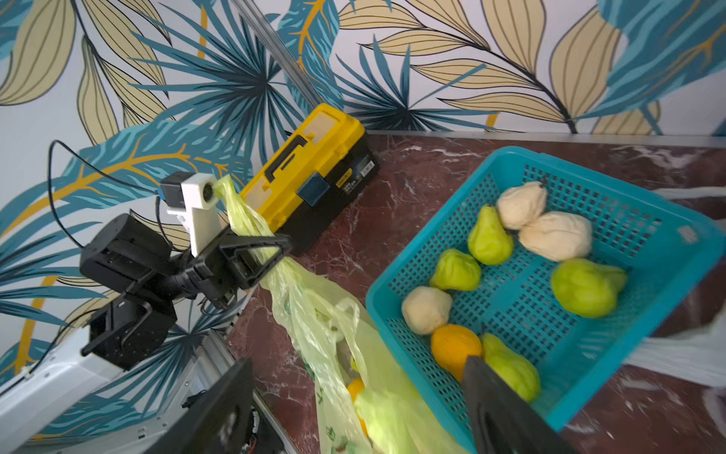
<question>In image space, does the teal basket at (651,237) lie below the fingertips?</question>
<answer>No</answer>
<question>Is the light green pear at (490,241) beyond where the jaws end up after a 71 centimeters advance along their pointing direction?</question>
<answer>No</answer>
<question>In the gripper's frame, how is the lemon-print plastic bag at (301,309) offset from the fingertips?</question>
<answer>Left by 6.9 centimeters; down by 13.7 centimeters; forward by 17.0 centimeters</answer>
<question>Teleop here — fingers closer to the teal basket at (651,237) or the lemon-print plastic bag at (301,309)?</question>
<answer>The lemon-print plastic bag</answer>
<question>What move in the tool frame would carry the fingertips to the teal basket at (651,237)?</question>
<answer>Right by 36.4 centimeters; down by 6.8 centimeters; forward by 21.6 centimeters</answer>
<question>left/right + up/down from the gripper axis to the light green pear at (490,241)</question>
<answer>Right by 21.2 centimeters; down by 12.0 centimeters</answer>
